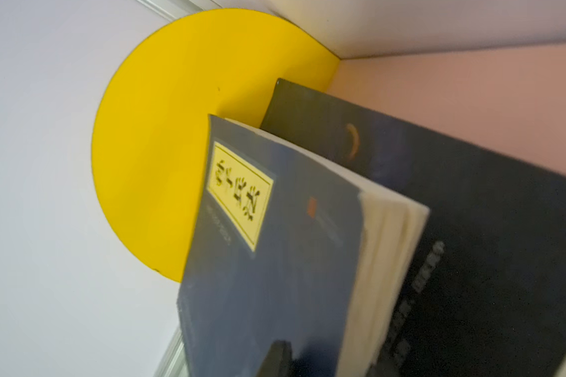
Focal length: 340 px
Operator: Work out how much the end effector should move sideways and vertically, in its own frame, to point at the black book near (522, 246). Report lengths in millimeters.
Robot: The gripper should go 52 mm right and 31 mm up.
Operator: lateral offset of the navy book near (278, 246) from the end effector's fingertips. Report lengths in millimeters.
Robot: Should be 13 mm left.
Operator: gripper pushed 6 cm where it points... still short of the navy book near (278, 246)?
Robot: No.
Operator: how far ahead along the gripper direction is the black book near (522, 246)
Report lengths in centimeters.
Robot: 0.5 cm more.
